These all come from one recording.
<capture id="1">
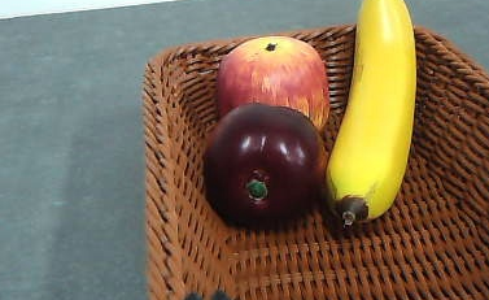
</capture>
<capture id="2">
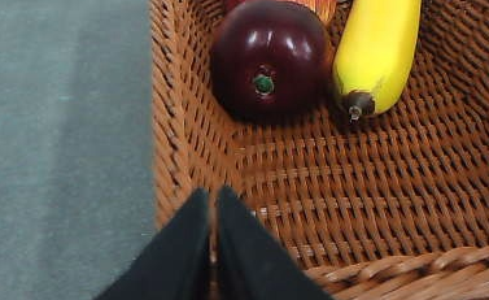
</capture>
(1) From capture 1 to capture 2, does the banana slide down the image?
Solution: no
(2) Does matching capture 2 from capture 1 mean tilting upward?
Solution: no
